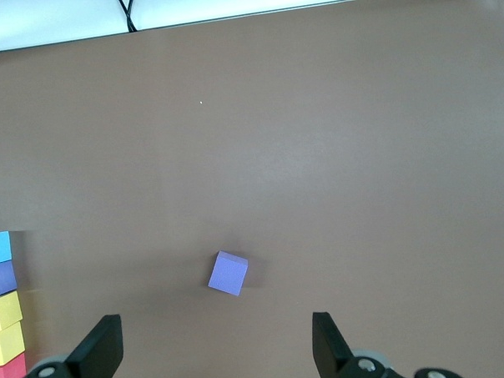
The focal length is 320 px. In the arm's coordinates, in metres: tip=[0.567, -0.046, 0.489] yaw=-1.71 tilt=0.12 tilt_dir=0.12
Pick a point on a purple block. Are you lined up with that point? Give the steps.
Purple block: pixel (230, 269)
Where the gripper would land: (239, 232)
Gap right in the picture ≈ -0.015 m
Gap up in the picture ≈ -0.064 m
Picture right, in the arm's axes = (cos(yaw), sin(yaw)) = (cos(-1.71), sin(-1.71)) = (-0.139, -0.990)
Picture up, in the arm's axes = (-sin(yaw), cos(yaw)) = (0.990, -0.139)
Move = gap right * picture right + gap up * picture up = -0.015 * (-0.139, -0.990) + (-0.064) * (0.990, -0.139) = (-0.061, 0.024) m
Goal = tip + move = (0.567, -0.046) + (-0.061, 0.024) = (0.506, -0.022) m
Length of the move = sqrt((-0.061)^2 + 0.024^2) = 0.066 m
Lined up (within 0.02 m)? 0.066 >= 0.02, so no
